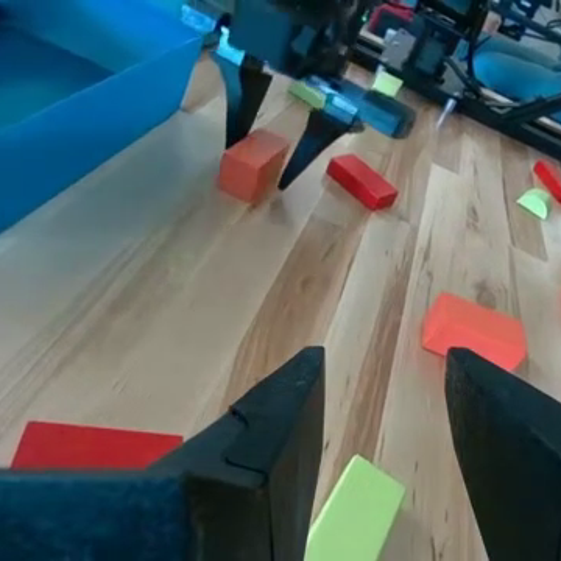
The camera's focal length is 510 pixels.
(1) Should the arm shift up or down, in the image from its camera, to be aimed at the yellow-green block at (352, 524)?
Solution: down
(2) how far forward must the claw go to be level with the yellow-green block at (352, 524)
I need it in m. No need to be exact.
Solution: 0.07 m
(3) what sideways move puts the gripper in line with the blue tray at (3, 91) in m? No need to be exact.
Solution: left by 0.26 m
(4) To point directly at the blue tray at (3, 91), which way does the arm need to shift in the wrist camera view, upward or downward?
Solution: up
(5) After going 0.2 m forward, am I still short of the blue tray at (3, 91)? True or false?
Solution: true
